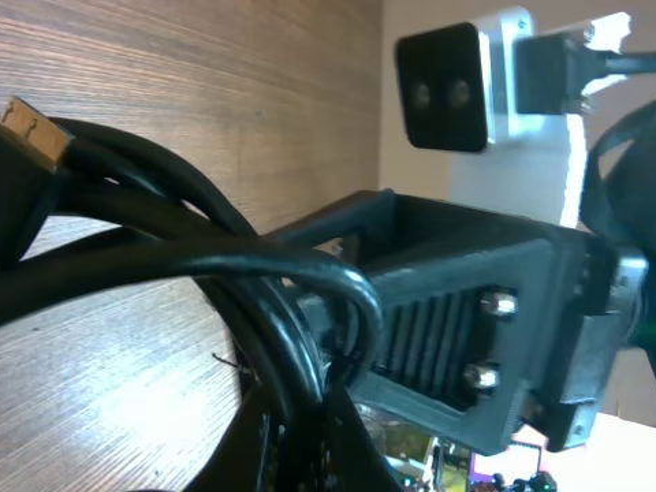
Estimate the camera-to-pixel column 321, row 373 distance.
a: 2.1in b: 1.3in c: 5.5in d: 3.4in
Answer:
d
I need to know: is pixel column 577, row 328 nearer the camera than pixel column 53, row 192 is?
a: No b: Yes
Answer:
a
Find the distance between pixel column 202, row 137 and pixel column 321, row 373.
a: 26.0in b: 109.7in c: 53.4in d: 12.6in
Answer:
d
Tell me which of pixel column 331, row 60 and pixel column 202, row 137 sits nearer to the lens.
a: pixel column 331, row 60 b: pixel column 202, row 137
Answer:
b
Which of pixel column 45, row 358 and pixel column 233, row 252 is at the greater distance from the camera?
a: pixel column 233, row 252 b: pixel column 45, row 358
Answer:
b
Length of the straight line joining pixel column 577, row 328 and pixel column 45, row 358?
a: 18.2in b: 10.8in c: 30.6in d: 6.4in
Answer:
b
